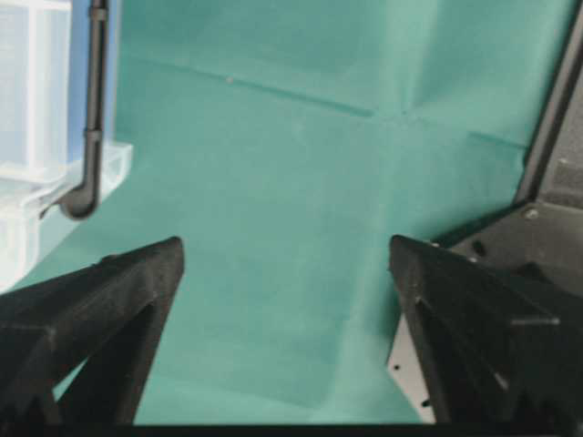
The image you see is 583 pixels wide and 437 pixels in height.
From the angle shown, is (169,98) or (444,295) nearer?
(444,295)

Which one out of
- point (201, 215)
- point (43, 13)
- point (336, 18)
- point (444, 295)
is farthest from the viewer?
point (201, 215)

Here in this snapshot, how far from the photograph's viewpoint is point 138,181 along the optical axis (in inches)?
16.26

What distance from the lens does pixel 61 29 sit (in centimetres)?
23.2

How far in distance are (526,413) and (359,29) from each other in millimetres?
312

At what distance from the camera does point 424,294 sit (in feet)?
0.446

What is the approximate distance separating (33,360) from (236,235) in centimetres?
33.9

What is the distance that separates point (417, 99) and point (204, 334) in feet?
0.764

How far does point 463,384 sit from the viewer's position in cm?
12.0

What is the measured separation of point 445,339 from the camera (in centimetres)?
12.8

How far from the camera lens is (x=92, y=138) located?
29.5cm

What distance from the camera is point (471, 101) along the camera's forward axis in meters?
0.378

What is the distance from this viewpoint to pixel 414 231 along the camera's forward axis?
41.2cm

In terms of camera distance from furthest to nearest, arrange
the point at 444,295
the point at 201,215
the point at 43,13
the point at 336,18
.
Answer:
the point at 201,215, the point at 336,18, the point at 43,13, the point at 444,295

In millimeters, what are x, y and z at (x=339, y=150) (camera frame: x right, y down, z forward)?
(34, -51, 396)

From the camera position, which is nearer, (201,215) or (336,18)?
(336,18)

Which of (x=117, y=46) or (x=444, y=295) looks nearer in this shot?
(x=444, y=295)

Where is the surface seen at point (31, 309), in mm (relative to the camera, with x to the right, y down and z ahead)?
(-43, 14, 98)

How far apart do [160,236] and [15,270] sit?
166 mm

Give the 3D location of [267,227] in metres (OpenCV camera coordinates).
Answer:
(-0.015, 0.001, 0.419)

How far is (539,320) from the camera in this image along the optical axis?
91 mm

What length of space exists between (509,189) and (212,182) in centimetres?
20.1

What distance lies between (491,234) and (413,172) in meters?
0.066
